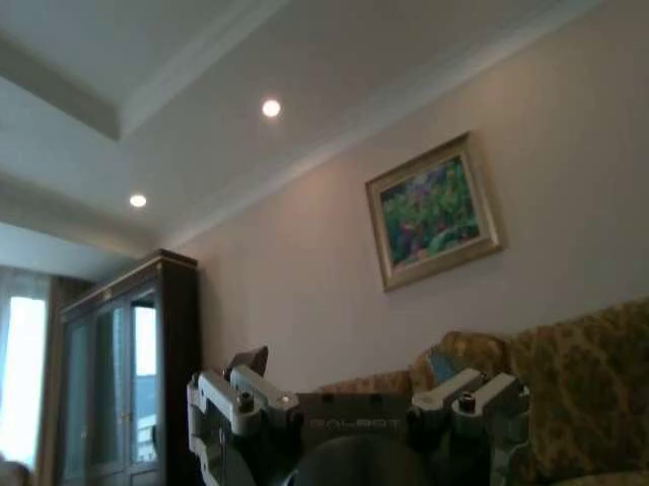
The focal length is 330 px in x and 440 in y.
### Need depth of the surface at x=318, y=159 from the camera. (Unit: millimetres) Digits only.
2764

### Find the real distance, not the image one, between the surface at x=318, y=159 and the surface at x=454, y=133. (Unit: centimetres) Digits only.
107.1

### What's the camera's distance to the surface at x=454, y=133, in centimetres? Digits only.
228.8

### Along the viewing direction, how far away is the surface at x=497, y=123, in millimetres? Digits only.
2167

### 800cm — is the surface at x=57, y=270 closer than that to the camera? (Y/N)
Y

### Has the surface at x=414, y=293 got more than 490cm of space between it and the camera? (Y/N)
N

